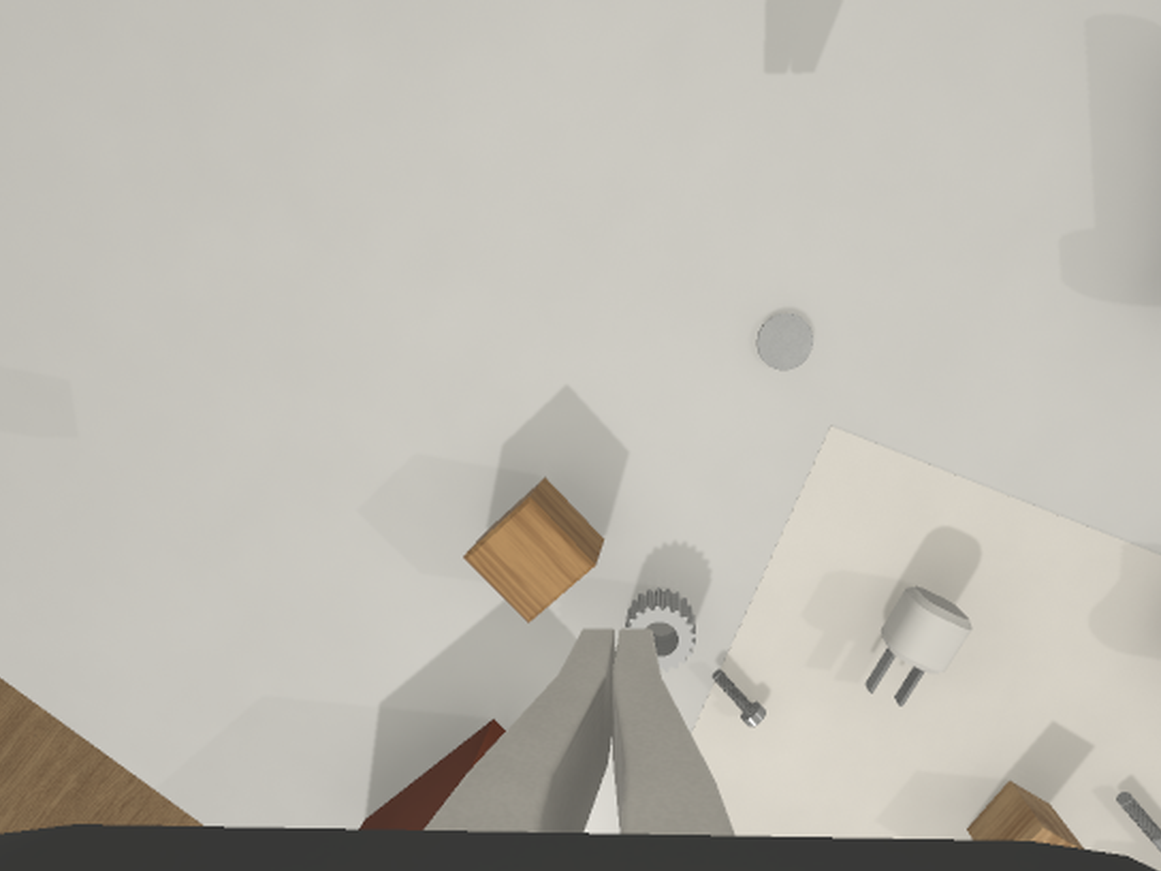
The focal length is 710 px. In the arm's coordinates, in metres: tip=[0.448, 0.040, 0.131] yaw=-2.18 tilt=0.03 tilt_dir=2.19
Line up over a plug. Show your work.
Plug: at (920, 637)
Spot straight below the gripper: (644, 509)
Gap right in the image ≈ 0.098 m
Gap up in the image ≈ -0.040 m
Image right, in the arm's axes = (cos(yaw), sin(yaw)) = (cos(-2.18), sin(-2.18)) = (-0.572, -0.820)
Image up, in the arm's axes = (-sin(yaw), cos(yaw)) = (0.820, -0.572)
Move = gap right × image right + gap up × image up = 0.098 × (-0.572, -0.820) + (-0.040) × (0.820, -0.572) = (-0.089, -0.057) m
Target = tip + move = (0.448, 0.040) + (-0.089, -0.057) = (0.359, -0.017) m
Distance to move = √((-0.089)² + (-0.057)²) = 0.106 m
Lined up already (within 0.02 m)? 0.106 ≥ 0.02, so no
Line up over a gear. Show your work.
Gear: at (671, 613)
Spot straight below the gripper: (644, 509)
Gap right in the image ≈ 0.010 m
Gap up in the image ≈ -0.034 m
Image right, in the arm's axes = (cos(yaw), sin(yaw)) = (cos(-2.18), sin(-2.18)) = (-0.572, -0.820)
Image up, in the arm's axes = (-sin(yaw), cos(yaw)) = (0.820, -0.572)
Move = gap right × image right + gap up × image up = 0.010 × (-0.572, -0.820) + (-0.034) × (0.820, -0.572) = (-0.034, 0.011) m
Target = tip + move = (0.448, 0.040) + (-0.034, 0.011) = (0.414, 0.051) m
Distance to move = √((-0.034)² + 0.011²) = 0.036 m
Lined up already (within 0.02 m)? 0.036 ≥ 0.02, so no
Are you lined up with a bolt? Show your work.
Bolt: at (739, 699)
Spot straight below the gripper: (644, 509)
Gap right in the image ≈ 0.038 m
Gap up in the image ≈ -0.075 m
Image right, in the arm's axes = (cos(yaw), sin(yaw)) = (cos(-2.18), sin(-2.18)) = (-0.572, -0.820)
Image up, in the arm's axes = (-sin(yaw), cos(yaw)) = (0.820, -0.572)
Move = gap right × image right + gap up × image up = 0.038 × (-0.572, -0.820) + (-0.075) × (0.820, -0.572) = (-0.083, 0.012) m
Target = tip + move = (0.448, 0.040) + (-0.083, 0.012) = (0.365, 0.052) m
Distance to move = √((-0.083)² + 0.012²) = 0.084 m
Lined up (within 0.02 m)? 0.084 ≥ 0.02, so no
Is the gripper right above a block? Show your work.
Block: at (536, 551)
Spot straight below the gripper: (644, 509)
Gap right in the image ≈ -0.036 m
Gap up in the image ≈ -0.007 m
Image right, in the arm's axes = (cos(yaw), sin(yaw)) = (cos(-2.18), sin(-2.18)) = (-0.572, -0.820)
Image up, in the arm's axes = (-sin(yaw), cos(yaw)) = (0.820, -0.572)
Move = gap right × image right + gap up × image up = -0.036 × (-0.572, -0.820) + (-0.007) × (0.820, -0.572) = (0.015, 0.034) m
Target = tip + move = (0.448, 0.040) + (0.015, 0.034) = (0.463, 0.074) m
Distance to move = √(0.015² + 0.034²) = 0.037 m
Lined up (within 0.02 m)? 0.037 ≥ 0.02, so no
